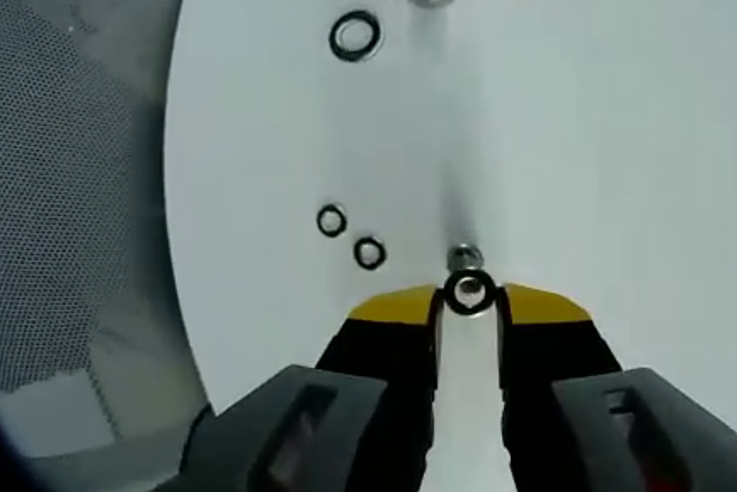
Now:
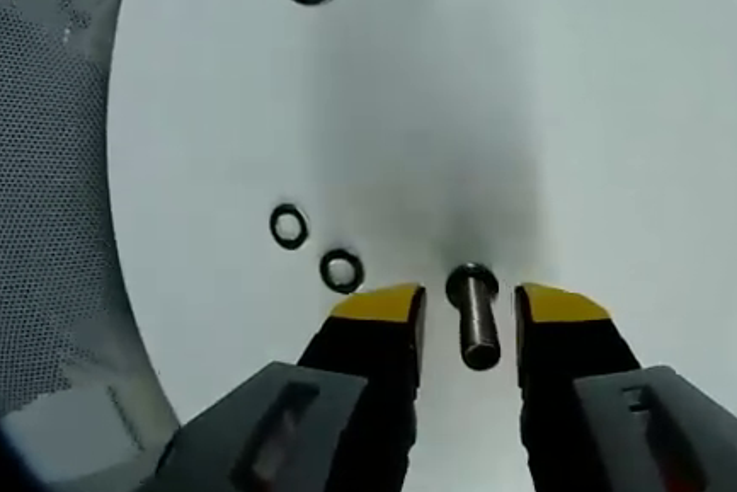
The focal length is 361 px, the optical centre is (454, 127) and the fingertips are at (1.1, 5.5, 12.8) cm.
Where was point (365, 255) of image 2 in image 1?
[388, 242]
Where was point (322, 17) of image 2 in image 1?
[358, 72]
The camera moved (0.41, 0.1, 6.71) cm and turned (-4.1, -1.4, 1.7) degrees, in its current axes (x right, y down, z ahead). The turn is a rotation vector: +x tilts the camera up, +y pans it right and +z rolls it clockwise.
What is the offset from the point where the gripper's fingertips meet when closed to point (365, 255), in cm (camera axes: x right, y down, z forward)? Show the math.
In image 1: (388, 242)
Lens distortion: small
With the camera's turn undone = (388, 242) rotated by (4.1, 1.4, -1.7) degrees = (401, 215)
Disparity in y = 215 − 255 = -40 px
Pixels from centre = 215 − 127 = 88 px
Depth = (focal length × move down − pixels from centre × move ahead) ÷ disparity = (361 × 0.1 − 88 × 6.71) ÷ (-40) = (36.1 − 590.48) ÷ (-40) = -554.38 ÷ (-40) = 13.9 cm
Right of the camera ≈ -3.7 cm
Down from the camera ≈ 5.2 cm
From the fingertips = (right, down, depth) − fingertips = (-3.7, 5.2, 13.9) − (1.1, 5.5, 12.8) = (-4.8, -0.3, 1.1) cm
Would the fingertips close on that exact spot? maybe
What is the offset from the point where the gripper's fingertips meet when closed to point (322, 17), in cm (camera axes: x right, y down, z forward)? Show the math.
In image 1: (358, 72)
Lens distortion: too large to triangulate
Depth ≈ 14.8 cm
Right of the camera ≈ -5.9 cm
Down from the camera ≈ -4.9 cm
From the fingertips = (right, down, depth) − fingertips = (-5.9, -4.9, 14.8) − (1.1, 5.5, 12.8) = (-7.0, -10.4, 2.0) cm
Would the fingertips close on that exact spot? no
